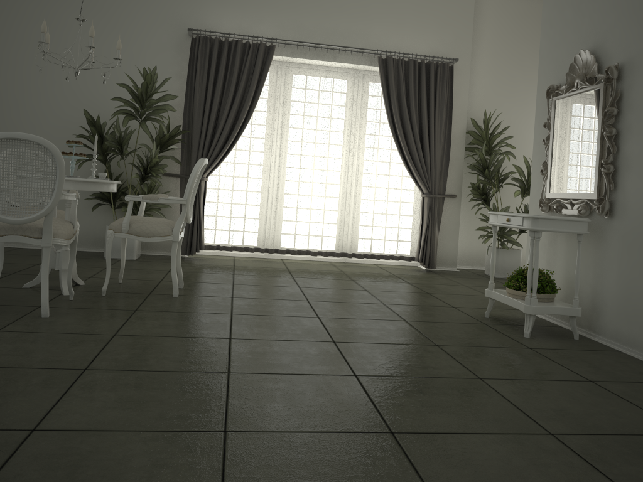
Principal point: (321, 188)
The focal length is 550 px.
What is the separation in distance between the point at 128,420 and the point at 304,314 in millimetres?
1994

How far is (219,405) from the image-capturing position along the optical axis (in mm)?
2108

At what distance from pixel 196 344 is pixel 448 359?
4.40 feet

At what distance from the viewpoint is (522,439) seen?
2.00 metres

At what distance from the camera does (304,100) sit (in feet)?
22.1

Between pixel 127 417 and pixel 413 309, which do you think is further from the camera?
pixel 413 309

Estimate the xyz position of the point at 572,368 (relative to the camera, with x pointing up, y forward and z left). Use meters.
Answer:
(-0.96, 2.97, -1.35)

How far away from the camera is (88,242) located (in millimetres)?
6434

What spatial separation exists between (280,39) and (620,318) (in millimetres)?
4657

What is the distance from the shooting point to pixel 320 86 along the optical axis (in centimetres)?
682

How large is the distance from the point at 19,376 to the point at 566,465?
2.08 metres

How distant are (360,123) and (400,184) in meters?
0.93

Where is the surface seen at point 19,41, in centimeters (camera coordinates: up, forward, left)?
(169, 633, 345)

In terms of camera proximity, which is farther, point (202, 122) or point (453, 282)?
point (202, 122)

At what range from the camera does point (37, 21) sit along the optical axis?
6.36 metres

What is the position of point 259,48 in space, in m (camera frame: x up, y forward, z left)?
(1.64, 6.49, 0.72)

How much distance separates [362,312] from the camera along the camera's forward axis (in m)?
4.06

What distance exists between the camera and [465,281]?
6.14 metres

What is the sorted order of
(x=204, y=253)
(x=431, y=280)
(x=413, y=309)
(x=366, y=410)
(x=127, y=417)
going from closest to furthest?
(x=127, y=417), (x=366, y=410), (x=413, y=309), (x=431, y=280), (x=204, y=253)

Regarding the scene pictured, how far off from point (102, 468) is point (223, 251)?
5363 mm

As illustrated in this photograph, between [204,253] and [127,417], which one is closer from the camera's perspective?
[127,417]

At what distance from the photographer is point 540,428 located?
83.1 inches

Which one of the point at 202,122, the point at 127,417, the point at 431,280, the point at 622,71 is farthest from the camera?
the point at 202,122
